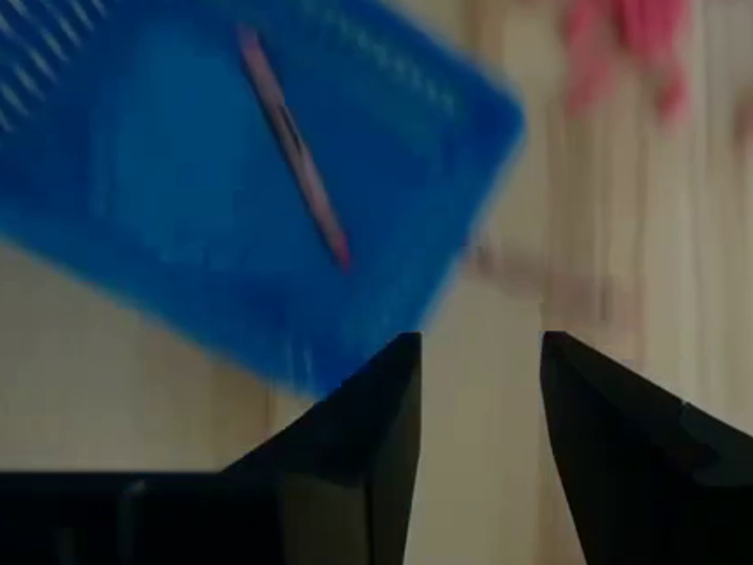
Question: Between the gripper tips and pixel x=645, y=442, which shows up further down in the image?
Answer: Pixel x=645, y=442

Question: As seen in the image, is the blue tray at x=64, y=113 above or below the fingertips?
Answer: Above

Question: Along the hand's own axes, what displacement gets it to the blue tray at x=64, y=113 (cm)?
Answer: 13.5 left; 3.4 up; 10.0 forward

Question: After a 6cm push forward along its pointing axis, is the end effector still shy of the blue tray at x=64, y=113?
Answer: Yep

